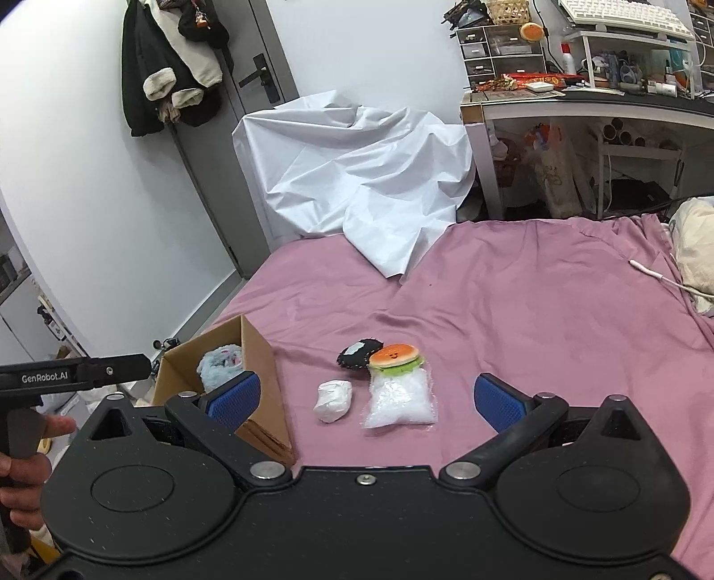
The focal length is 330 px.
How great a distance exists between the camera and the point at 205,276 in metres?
1.601

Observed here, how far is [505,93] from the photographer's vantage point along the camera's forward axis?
0.554 meters

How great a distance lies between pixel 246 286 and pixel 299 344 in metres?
0.285

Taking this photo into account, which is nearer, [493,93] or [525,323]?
[525,323]

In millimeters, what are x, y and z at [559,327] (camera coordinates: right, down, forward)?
(235, 41, 356)

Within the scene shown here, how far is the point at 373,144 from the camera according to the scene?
2.838 feet

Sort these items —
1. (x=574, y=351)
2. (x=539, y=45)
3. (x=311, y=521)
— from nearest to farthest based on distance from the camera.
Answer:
(x=311, y=521) < (x=574, y=351) < (x=539, y=45)

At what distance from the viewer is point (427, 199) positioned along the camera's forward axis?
724 mm

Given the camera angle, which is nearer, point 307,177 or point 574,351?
point 574,351

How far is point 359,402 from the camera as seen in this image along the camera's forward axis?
0.369 metres

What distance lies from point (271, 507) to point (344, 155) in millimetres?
912

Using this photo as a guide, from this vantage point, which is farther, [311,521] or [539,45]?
[539,45]

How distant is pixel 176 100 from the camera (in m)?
0.942

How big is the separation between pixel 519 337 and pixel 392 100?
89.1 cm

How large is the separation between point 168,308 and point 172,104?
3.057 ft

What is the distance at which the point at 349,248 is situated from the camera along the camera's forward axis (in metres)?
0.670

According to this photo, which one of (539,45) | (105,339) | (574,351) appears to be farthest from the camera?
(105,339)

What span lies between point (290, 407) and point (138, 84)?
1405 millimetres

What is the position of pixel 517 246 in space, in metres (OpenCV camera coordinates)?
(0.246, -0.077, 0.499)

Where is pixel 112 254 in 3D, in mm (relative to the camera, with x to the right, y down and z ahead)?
(-1092, -170, 1117)

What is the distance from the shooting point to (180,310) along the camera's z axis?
1.461 m

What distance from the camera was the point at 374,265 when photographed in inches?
23.16

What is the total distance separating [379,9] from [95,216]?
4.350 ft
